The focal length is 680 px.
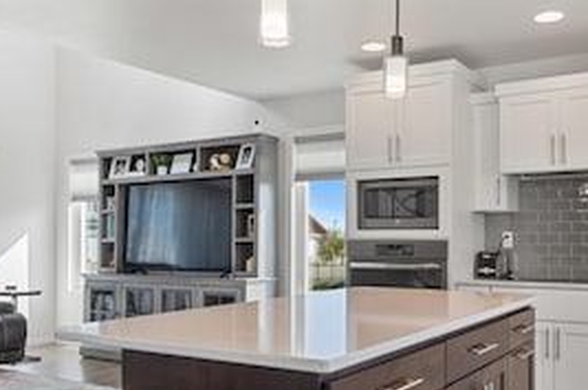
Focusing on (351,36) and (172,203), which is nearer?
(351,36)

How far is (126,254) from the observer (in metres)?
6.98

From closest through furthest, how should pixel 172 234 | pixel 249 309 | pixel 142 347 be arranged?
pixel 142 347 → pixel 249 309 → pixel 172 234

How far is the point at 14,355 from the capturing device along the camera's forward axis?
616 cm

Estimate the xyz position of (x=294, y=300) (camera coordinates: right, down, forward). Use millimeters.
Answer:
(4, 442, 2791)

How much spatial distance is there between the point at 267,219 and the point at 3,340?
8.40ft

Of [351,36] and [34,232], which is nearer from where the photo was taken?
[351,36]

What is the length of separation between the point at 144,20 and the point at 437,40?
1786 millimetres

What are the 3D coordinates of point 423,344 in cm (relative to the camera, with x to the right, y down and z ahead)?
(38, 44, 194)

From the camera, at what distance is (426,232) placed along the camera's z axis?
4.30 meters

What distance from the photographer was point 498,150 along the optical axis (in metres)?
4.36

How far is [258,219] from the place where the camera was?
590 centimetres

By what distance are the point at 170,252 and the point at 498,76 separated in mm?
3512

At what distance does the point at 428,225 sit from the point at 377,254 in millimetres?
423

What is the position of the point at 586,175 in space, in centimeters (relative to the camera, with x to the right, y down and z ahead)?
(192, -12, 434)

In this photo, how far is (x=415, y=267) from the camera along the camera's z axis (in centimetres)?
435

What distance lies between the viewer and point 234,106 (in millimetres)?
6529

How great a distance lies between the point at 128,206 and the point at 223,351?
565 centimetres

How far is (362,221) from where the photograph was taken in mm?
4576

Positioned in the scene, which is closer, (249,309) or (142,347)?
(142,347)

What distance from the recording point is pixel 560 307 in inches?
154

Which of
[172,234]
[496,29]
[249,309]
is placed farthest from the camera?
[172,234]

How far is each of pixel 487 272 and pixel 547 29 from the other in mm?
1554
